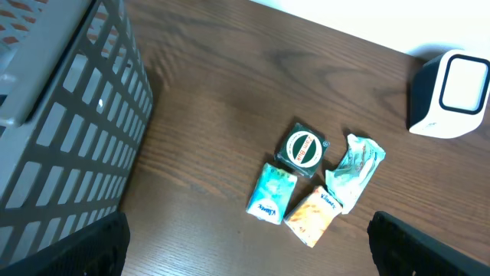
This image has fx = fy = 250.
- After a top-bottom mirror of this image, would the soft green-and-white packet located at (346, 180) sit in the left or right half?
- Right
- Would you disagree or agree that, from the camera's view, the soft green-and-white packet located at (346, 180) is not on the gripper's left?
- Agree
